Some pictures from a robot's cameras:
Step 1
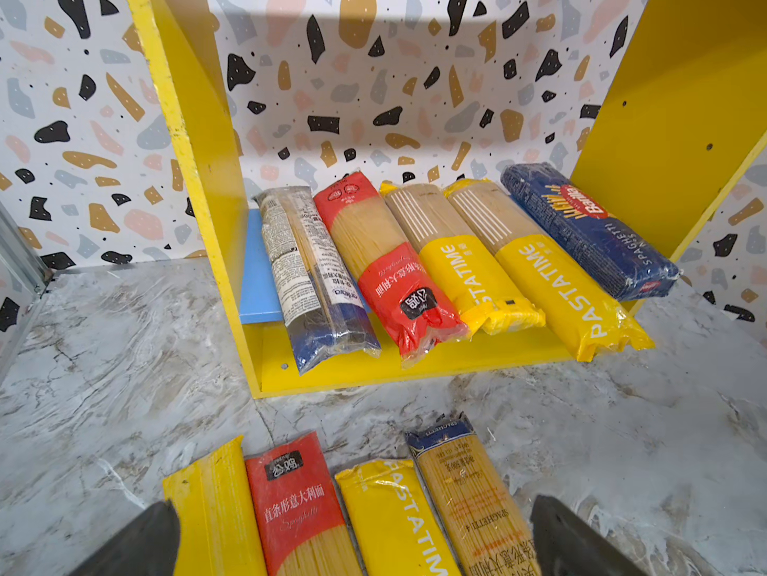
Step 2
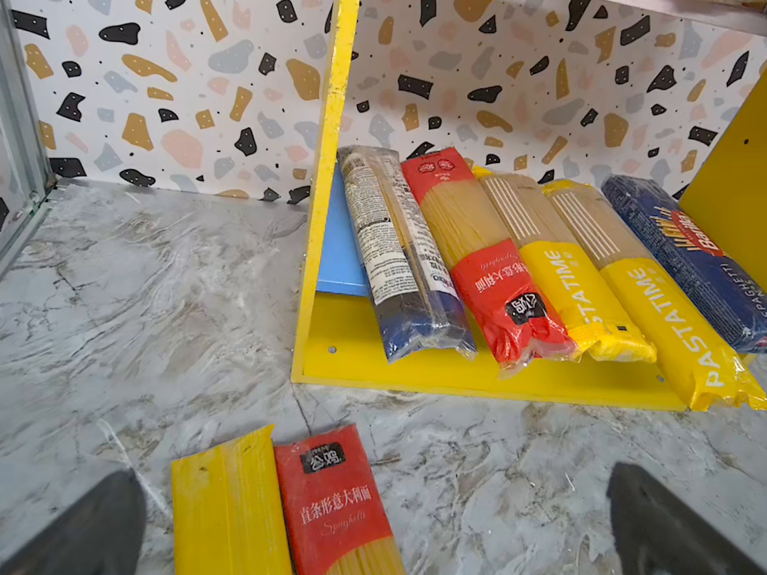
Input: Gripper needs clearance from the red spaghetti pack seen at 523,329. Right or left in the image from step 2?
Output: left
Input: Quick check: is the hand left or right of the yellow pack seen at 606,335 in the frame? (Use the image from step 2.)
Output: left
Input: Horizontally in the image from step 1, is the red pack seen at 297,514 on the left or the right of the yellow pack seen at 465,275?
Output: left
